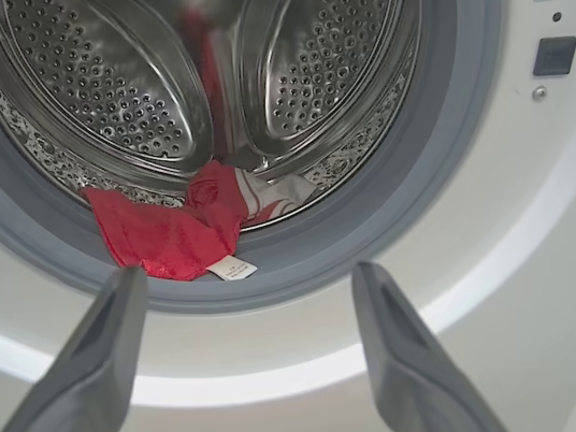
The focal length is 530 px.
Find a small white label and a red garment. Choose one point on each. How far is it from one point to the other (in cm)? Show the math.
Small white label: pixel (233, 269), depth ~ 36.3 cm
Red garment: pixel (167, 239), depth ~ 35.0 cm
Difference in the image plane ~ 4.9 cm
Depth difference = 36.3 - 35.0 = 1.3 cm
Straight-line distance = sqrt(difference in the image plane**2 + depth difference**2) = sqrt(4.9**2 + 1.3**2) = 5.1 cm
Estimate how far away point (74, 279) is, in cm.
35.3
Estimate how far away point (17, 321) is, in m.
0.360
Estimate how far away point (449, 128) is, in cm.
31.3
